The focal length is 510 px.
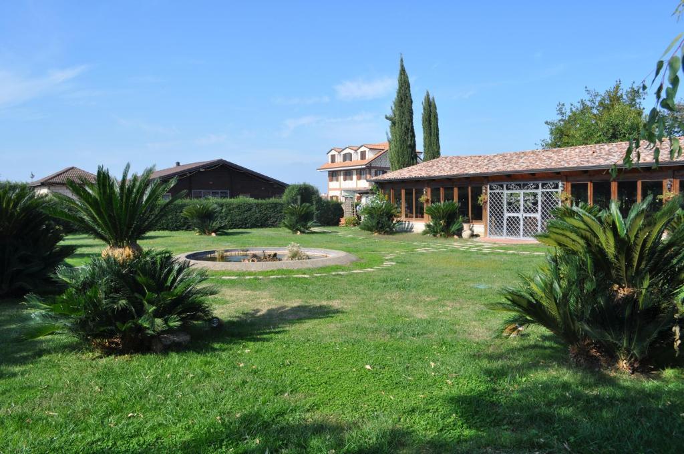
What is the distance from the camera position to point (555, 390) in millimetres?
4090

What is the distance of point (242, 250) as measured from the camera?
49.2 ft

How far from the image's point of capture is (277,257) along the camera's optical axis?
1388 centimetres

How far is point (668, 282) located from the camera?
14.8 ft

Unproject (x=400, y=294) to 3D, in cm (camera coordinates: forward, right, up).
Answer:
(859, 99, -115)

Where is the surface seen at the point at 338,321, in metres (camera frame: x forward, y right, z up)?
(6.67, -0.05, -1.24)

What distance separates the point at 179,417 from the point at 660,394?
3.64 meters

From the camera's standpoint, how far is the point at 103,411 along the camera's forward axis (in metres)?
3.74

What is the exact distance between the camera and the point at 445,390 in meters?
4.18

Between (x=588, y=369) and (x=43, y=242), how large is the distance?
840cm

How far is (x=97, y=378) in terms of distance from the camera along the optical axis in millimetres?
4445

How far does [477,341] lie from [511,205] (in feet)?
57.5

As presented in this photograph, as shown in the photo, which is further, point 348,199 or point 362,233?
point 348,199

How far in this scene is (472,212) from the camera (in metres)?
24.0

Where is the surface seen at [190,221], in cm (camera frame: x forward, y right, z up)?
(2631, -788, 29)

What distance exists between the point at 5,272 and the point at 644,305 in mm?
8853

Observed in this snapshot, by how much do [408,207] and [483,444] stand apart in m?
24.4

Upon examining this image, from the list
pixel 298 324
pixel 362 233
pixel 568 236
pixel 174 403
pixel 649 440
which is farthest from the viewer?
pixel 362 233

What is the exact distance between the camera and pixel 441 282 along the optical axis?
9.82 metres

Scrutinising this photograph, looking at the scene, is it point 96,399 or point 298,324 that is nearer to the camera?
point 96,399

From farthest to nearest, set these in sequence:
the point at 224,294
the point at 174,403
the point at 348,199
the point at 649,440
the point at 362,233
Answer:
the point at 348,199 → the point at 362,233 → the point at 224,294 → the point at 174,403 → the point at 649,440

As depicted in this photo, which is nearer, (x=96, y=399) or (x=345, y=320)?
(x=96, y=399)

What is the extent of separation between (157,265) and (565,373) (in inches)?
165
